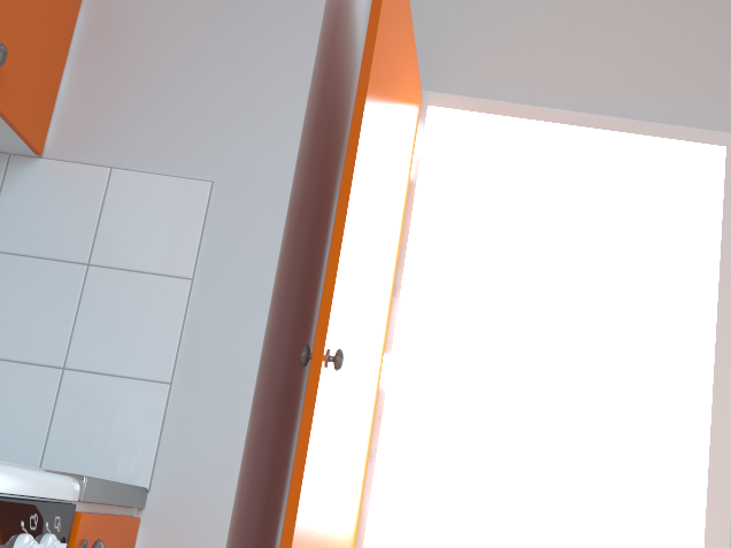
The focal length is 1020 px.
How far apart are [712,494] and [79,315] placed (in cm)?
165

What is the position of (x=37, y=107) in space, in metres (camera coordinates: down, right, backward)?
(-0.30, -0.58, -1.83)

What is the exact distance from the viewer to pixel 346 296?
6.38 feet

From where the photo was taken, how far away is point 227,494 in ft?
5.69

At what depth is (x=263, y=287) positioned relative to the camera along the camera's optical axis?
1822 mm

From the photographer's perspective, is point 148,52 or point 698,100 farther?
point 698,100

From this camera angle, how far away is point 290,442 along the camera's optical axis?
2.46 meters

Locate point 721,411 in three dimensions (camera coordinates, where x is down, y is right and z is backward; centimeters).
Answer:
(36, 93, -262)

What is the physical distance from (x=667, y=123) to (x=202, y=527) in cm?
182

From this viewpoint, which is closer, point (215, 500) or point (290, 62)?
point (215, 500)

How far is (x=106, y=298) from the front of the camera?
1.82 meters

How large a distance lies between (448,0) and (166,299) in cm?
155

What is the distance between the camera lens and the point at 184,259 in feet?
6.01

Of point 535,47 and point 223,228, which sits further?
point 535,47

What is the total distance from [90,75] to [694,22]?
72.1 inches

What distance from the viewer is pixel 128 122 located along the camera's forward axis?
191 centimetres

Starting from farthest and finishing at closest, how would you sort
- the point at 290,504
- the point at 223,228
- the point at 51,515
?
the point at 223,228 → the point at 290,504 → the point at 51,515

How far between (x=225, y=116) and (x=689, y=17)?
1.66m

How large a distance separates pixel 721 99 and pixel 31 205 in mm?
1949

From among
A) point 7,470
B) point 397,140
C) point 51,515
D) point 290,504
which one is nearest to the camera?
point 7,470

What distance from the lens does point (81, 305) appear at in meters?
1.82

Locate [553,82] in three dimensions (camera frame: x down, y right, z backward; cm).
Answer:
(-55, 54, -290)

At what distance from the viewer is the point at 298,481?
67.8 inches
